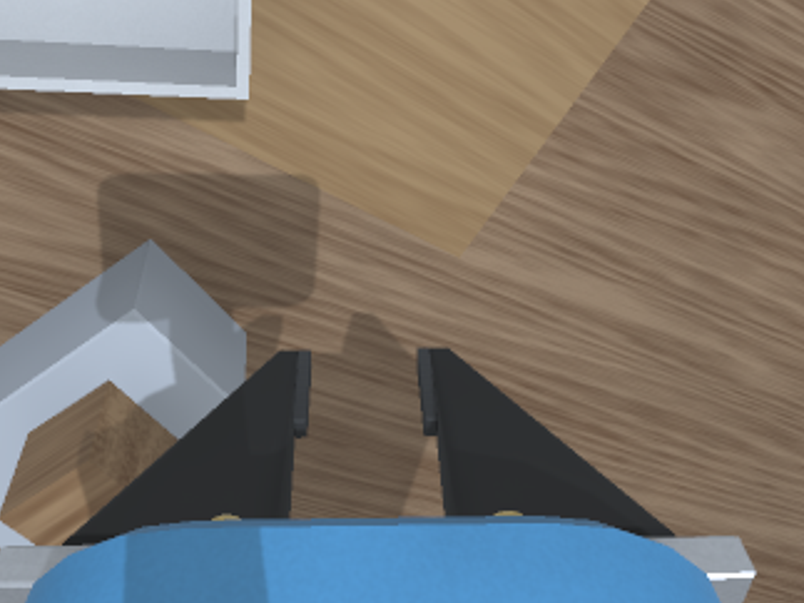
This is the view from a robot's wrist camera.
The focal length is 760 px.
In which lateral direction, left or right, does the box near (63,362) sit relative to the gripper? left
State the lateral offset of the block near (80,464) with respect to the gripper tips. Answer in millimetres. left: 60
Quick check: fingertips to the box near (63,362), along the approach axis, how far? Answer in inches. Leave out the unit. 0.9
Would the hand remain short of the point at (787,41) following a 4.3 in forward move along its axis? No.
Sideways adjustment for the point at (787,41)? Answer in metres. right: 0.114
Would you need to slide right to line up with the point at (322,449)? No.
